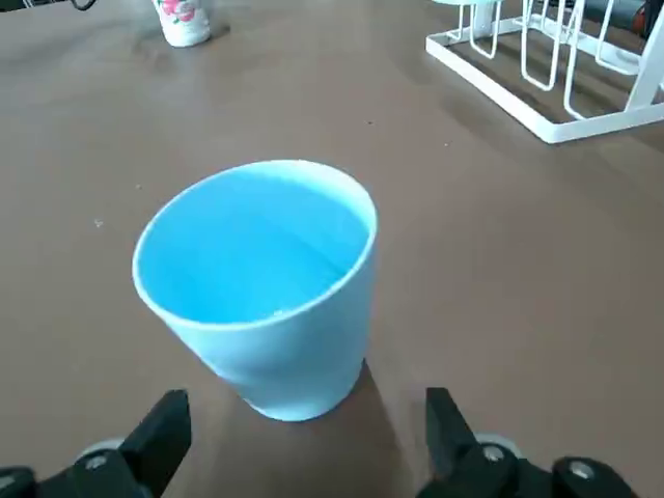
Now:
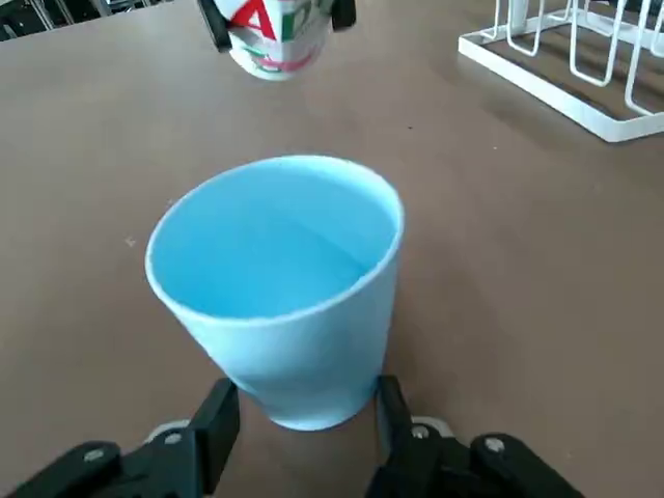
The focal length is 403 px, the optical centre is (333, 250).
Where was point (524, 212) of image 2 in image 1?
[466, 206]
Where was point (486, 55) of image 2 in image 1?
[449, 56]
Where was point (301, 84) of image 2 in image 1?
[273, 79]
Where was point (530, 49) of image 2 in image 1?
[489, 52]
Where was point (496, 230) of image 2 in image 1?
[440, 223]
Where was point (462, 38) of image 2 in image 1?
[429, 39]
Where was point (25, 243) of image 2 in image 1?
out of view
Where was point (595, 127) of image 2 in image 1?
[537, 129]
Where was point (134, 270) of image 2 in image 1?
[104, 254]
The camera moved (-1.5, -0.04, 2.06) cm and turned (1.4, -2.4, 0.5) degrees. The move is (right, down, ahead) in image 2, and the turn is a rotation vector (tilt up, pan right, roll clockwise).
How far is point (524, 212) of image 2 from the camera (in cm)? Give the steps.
In image 1: (466, 206)
Lens distortion: small
Corrected for the turn = (466, 206) rotated by (-1.4, 2.4, -0.5) degrees = (484, 214)
Shift in x = 484 − 524 = -40 px
Pixels from centre = 484 − 333 = 151 px
Depth = (focal length × move right − pixels from centre × move ahead) / shift = (403 × (-1.5) − 151 × 2.06) / (-40) = (-604.5 − 311.06) / (-40) = -915.56 / (-40) = 22.9 cm
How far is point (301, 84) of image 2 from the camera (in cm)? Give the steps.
In image 1: (273, 79)
Lens distortion: small
Corrected for the turn = (273, 79) rotated by (-1.4, 2.4, -0.5) degrees = (289, 92)
Shift in x = 289 − 301 = -12 px
Pixels from centre = 289 − 333 = -44 px
Depth = (focal length × move right − pixels from centre × move ahead) / shift = (403 × (-1.5) − (-44) × 2.06) / (-12) = (-604.5 − (-90.64)) / (-12) = -513.86 / (-12) = 42.8 cm
